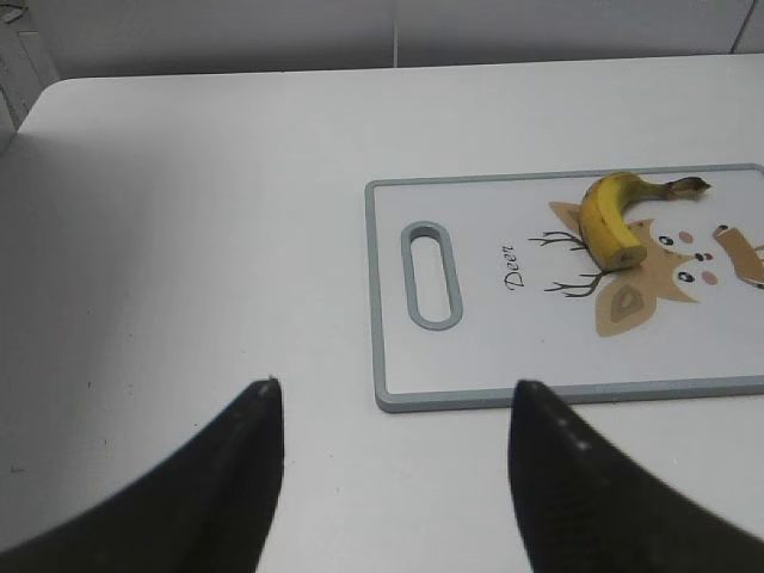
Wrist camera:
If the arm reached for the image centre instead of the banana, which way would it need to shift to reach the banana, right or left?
right
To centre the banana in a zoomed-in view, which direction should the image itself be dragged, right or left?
left
